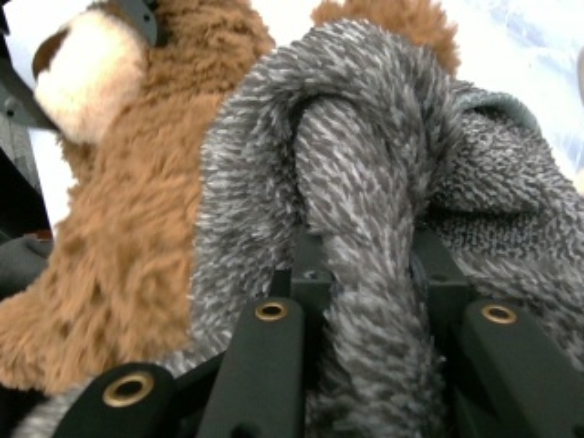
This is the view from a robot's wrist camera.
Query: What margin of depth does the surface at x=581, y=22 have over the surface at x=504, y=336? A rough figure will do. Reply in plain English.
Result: Something like 190 mm.
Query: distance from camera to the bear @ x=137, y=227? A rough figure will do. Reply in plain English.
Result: I'd estimate 155 mm.
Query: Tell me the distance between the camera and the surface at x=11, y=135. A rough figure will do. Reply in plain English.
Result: I'd estimate 1463 mm.
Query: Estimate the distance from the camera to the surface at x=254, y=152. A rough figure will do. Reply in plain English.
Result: About 93 mm.
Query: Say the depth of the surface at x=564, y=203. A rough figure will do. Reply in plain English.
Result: Maybe 90 mm.
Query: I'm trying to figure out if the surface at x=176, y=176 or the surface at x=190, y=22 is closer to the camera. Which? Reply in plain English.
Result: The surface at x=176, y=176 is in front.
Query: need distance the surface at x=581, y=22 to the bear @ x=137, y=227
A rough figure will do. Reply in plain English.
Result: Looks like 301 mm.
